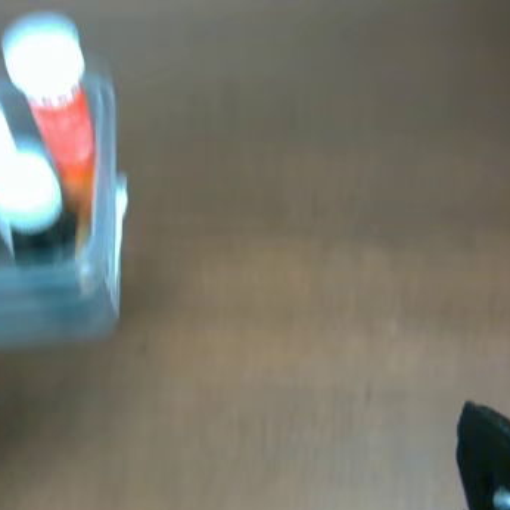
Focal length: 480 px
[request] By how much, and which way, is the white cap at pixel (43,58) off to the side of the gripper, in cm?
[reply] left: 6.8
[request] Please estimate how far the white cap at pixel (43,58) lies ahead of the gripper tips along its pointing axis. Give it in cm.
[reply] 16.5
